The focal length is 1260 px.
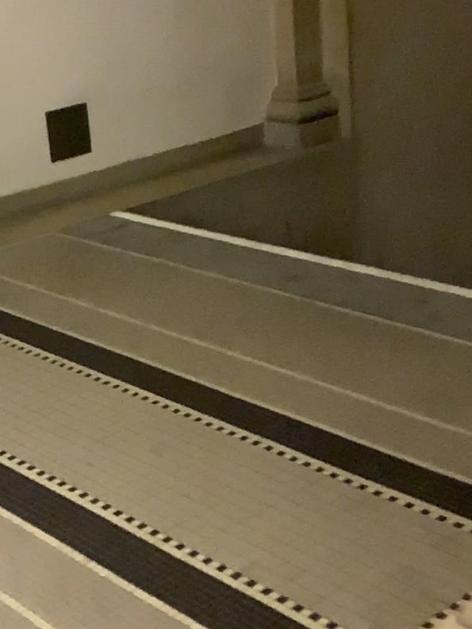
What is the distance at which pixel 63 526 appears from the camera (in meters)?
2.59

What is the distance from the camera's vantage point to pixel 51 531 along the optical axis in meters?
2.57

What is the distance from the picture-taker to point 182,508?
262 cm

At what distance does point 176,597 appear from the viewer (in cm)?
231

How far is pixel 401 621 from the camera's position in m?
2.22

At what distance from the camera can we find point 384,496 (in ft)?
8.58

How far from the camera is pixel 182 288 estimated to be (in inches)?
155
